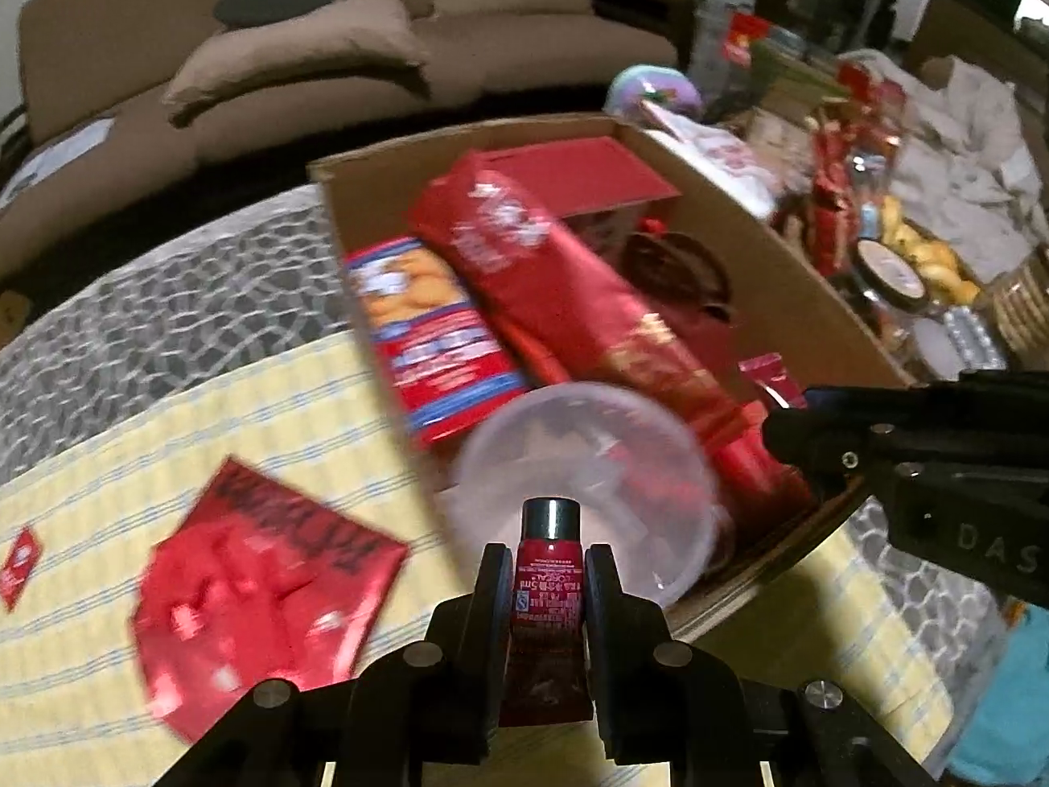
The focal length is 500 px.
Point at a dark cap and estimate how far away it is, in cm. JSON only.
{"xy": [553, 520], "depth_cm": 12.1}
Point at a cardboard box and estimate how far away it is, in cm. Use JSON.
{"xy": [808, 269], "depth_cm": 26.9}
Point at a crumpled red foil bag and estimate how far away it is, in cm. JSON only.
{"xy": [261, 599], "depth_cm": 23.9}
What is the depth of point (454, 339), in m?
0.280
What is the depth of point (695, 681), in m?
0.068
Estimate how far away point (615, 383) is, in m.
0.290
